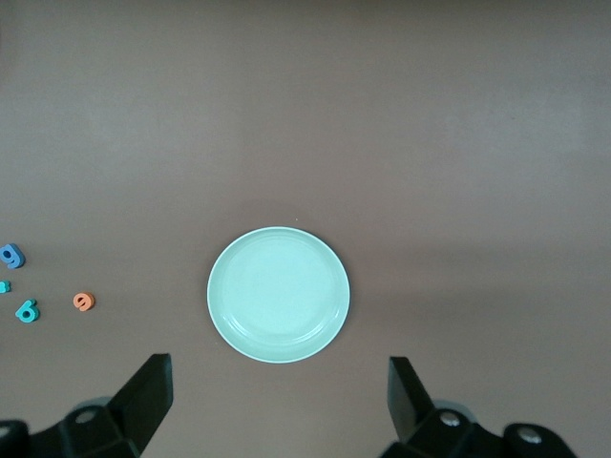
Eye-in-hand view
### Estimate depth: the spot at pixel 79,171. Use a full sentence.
The distance between the camera and the spot at pixel 79,171 comes out to 51.0 cm.

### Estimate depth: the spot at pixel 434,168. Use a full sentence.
The spot at pixel 434,168 appears at a camera distance of 51.7 cm.

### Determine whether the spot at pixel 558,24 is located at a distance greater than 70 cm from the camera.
no

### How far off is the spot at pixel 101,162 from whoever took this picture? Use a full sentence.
The distance between the lens and the spot at pixel 101,162 is 50.9 cm.

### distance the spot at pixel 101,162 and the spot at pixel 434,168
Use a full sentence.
A string stretched from the spot at pixel 101,162 to the spot at pixel 434,168 would measure 46.4 cm.

